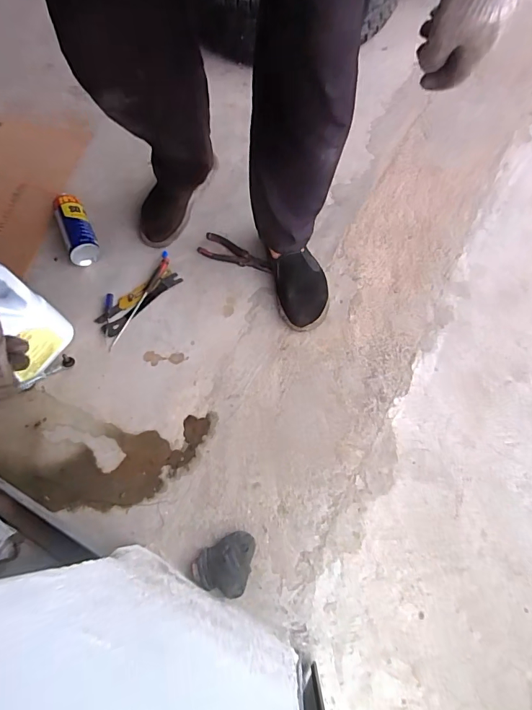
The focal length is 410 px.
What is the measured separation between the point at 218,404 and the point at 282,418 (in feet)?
0.406

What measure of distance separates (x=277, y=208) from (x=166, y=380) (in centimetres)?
38.4

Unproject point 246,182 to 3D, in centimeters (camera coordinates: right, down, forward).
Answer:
(-4.8, -41.2, 98.1)

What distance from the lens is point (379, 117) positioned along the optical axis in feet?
3.308

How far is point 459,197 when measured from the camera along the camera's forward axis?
919mm

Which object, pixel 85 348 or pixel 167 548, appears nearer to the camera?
pixel 167 548

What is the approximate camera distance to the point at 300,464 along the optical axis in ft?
2.401

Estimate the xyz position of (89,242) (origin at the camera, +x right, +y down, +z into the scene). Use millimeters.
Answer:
(-376, -239, 874)

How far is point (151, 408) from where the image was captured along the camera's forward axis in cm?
78.5

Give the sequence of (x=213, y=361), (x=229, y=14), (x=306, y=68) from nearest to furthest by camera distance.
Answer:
(x=306, y=68), (x=213, y=361), (x=229, y=14)

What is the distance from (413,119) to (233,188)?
47.5cm

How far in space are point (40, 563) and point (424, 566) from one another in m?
0.649

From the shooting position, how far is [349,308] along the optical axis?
0.836m

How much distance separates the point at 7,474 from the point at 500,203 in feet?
3.791

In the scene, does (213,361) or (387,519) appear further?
(213,361)

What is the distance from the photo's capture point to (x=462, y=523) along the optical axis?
719mm

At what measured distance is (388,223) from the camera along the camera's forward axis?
907 millimetres

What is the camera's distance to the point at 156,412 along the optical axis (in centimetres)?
78.2

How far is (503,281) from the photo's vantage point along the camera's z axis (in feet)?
2.864

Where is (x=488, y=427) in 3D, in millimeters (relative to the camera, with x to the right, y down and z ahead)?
(421, 137, 774)

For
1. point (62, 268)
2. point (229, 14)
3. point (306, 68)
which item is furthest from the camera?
point (229, 14)

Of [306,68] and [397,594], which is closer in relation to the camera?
[306,68]

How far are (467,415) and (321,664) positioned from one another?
49.0 cm
